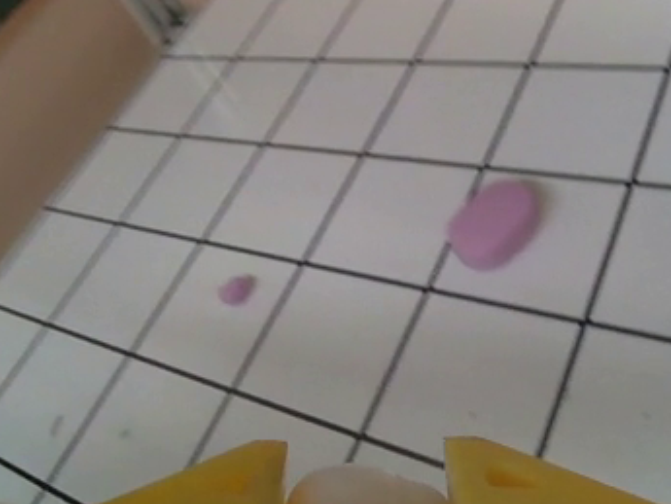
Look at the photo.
Q: Does the surface at (493,189) appear deeper in the image than the surface at (121,143)? (Y/N)
A: N
Q: How far is the surface at (12,72) beyond the surface at (362,405) as seen from the camera? A rough figure will do.
A: 30 centimetres
Q: Would the surface at (246,22) be more than 160 centimetres from the camera in this shot? (Y/N)
A: N
Q: i need the depth for the surface at (207,343)
A rough figure will do.
A: 53 centimetres
Q: Estimate the camera's range to the surface at (304,454). A rough figure will do.
A: 45 centimetres
